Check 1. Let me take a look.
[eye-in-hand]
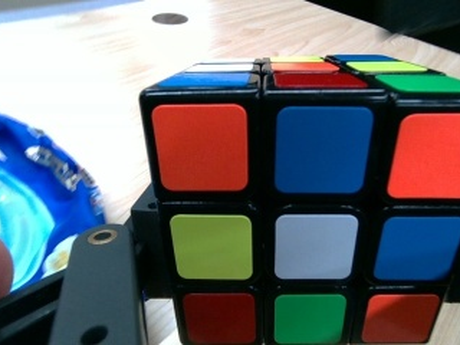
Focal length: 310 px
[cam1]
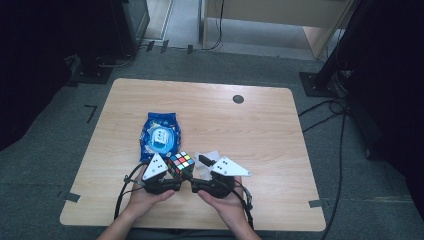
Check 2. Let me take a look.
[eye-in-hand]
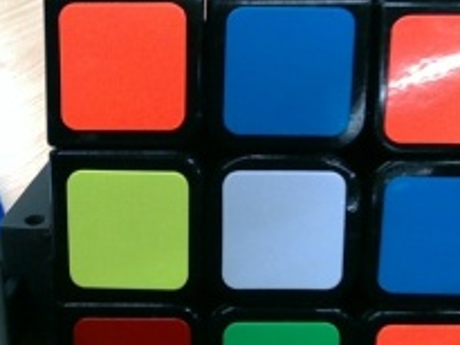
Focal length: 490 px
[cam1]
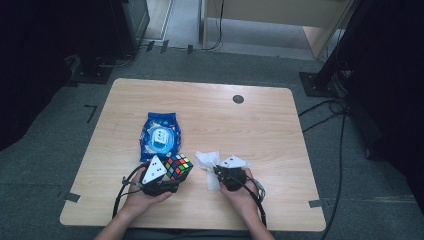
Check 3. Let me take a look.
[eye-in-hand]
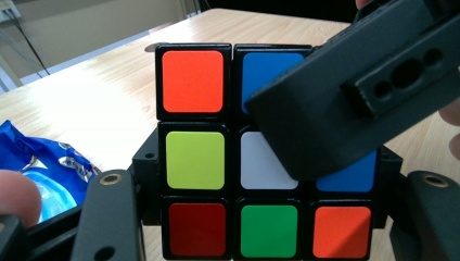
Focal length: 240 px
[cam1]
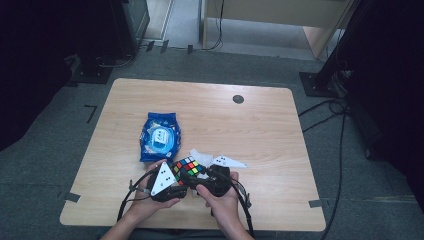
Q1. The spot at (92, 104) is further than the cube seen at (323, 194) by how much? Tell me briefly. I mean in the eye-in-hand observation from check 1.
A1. Roughly 221 mm farther from the camera.

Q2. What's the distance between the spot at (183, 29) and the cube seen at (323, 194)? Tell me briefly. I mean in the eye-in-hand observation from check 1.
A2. The distance is about 407 mm.

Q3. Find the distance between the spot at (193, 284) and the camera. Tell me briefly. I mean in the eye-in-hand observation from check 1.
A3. About 73 mm.

